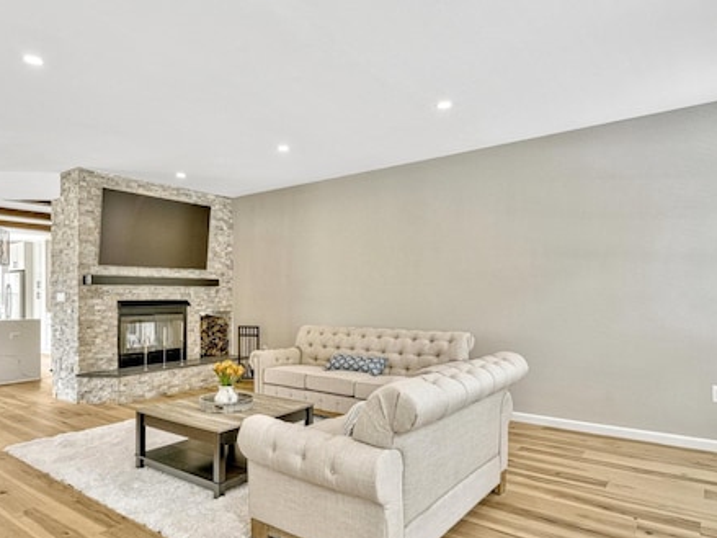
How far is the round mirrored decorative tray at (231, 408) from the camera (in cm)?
348.1
